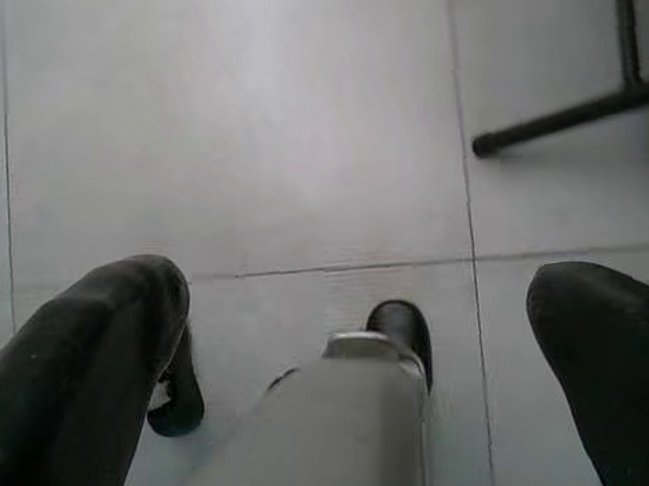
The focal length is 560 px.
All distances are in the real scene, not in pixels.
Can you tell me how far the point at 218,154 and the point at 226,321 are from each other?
0.630 ft

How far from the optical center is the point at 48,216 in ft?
2.276

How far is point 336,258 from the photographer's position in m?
0.619

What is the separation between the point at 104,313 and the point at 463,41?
1.901 ft

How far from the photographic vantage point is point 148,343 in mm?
85

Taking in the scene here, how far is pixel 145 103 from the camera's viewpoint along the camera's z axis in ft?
2.143

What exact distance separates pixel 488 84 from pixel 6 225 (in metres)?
0.610

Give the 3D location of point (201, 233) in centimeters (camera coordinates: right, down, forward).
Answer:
(-14.2, -1.2, 64.9)

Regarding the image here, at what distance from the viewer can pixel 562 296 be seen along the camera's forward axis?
9.3 cm

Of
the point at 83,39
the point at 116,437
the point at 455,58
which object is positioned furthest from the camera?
the point at 83,39

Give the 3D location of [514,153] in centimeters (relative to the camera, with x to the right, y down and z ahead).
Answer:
(19.9, -9.4, 58.0)

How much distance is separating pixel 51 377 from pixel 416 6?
1.980ft

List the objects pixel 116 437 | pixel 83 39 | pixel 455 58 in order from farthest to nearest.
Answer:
pixel 83 39, pixel 455 58, pixel 116 437

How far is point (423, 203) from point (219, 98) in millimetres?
260

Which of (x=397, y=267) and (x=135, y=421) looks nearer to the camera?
(x=135, y=421)

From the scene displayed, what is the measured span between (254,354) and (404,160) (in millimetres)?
277

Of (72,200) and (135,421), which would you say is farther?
(72,200)

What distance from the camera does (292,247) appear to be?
2.061ft

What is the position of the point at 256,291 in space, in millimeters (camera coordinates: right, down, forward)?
(-77, 54, 640)

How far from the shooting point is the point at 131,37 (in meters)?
0.653

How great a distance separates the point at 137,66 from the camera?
65.3 cm

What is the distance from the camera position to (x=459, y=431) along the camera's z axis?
60.2 cm
